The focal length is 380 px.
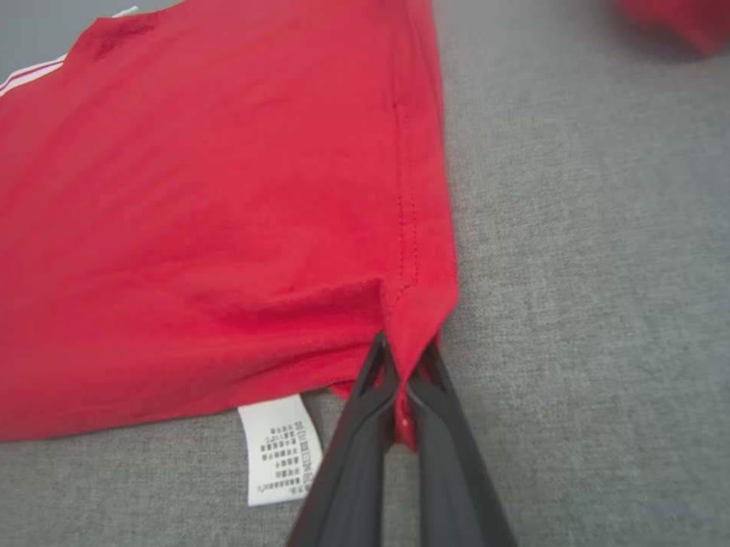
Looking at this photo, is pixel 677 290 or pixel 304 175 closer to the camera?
pixel 677 290

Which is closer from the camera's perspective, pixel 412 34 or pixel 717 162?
pixel 717 162

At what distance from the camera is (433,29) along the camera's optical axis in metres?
0.171

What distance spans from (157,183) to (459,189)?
0.446 feet

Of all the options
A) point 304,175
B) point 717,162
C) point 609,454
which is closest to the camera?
point 609,454

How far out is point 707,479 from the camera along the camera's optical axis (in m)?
0.075

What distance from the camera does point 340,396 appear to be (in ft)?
0.377

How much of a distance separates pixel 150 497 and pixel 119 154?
165 millimetres

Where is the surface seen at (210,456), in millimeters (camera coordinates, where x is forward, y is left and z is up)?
(122, 51, -60)

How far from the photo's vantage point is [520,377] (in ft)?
0.323

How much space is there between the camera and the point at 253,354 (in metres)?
0.122

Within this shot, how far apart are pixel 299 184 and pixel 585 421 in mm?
126

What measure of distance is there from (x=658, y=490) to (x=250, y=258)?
0.140 meters

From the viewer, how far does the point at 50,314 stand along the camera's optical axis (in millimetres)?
163

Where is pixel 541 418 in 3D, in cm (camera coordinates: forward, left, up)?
(9.3, -4.6, -3.8)

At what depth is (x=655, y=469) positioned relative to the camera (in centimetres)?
8.0

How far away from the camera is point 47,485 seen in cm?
14.2

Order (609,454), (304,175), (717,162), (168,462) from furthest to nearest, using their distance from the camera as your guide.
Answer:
(304,175), (168,462), (717,162), (609,454)

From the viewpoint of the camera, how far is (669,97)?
0.122m

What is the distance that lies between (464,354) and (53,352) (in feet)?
0.515

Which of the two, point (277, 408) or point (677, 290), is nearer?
point (677, 290)

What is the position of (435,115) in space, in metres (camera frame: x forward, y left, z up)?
(0.148, -0.027, 0.061)

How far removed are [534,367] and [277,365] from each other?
0.078 metres
